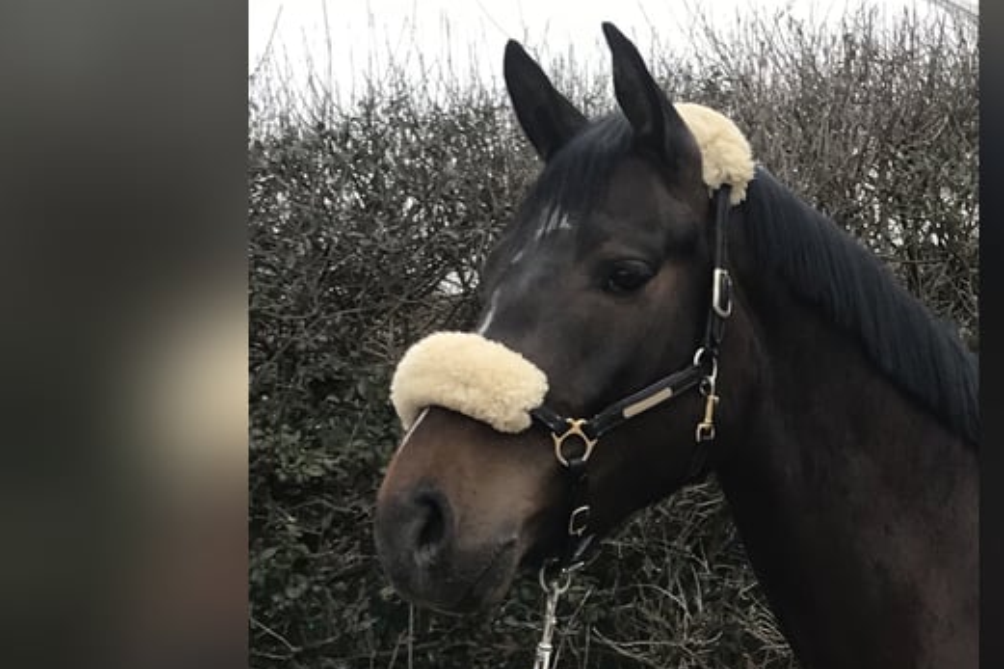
Prompt: If I'm looking through this camera, how far away is the leather halter, in m? Number only.
Response: 2.01

